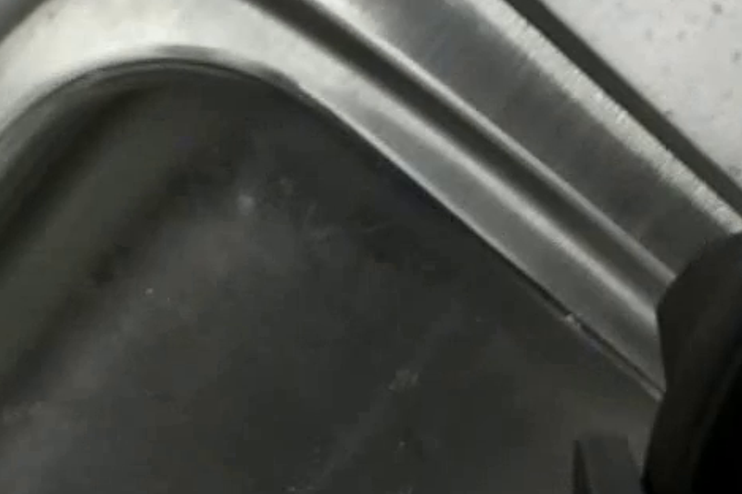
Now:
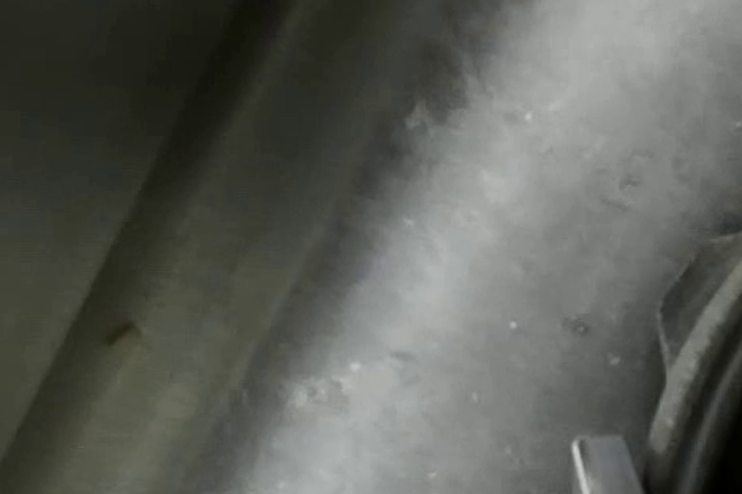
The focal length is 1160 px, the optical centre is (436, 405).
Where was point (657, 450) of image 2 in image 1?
on the gripper
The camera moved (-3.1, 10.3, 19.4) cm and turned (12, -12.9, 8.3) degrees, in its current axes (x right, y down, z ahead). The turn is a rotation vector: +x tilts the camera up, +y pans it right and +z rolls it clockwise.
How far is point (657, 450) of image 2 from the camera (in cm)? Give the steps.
Match in image 1: it moves with the camera, so can't triangulate
Depth by eye: about 15.0 cm
